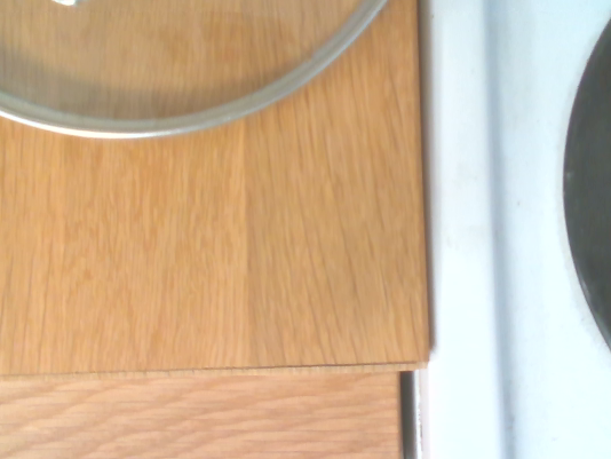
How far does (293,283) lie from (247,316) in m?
0.021

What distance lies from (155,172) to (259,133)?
4.1 centimetres

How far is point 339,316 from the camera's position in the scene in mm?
253

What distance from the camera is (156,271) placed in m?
0.255

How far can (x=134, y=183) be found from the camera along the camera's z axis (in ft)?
0.840

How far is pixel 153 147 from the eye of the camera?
25.7 cm

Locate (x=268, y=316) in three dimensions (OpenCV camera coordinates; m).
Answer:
(-0.014, 0.032, 0.253)

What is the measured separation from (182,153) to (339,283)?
7.5cm

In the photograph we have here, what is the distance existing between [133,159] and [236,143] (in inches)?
1.52

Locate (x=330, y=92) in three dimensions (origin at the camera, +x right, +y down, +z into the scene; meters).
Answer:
(0.009, -0.051, 0.256)

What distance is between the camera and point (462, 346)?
0.250 metres

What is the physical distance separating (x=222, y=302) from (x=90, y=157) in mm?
73

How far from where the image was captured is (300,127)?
0.256 meters

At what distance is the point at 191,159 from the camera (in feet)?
0.840

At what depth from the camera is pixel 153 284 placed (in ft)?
0.835

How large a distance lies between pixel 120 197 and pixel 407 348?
119 millimetres

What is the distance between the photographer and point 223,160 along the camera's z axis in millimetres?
256

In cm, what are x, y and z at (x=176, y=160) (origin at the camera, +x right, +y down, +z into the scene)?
(-4.8, -2.5, 25.6)
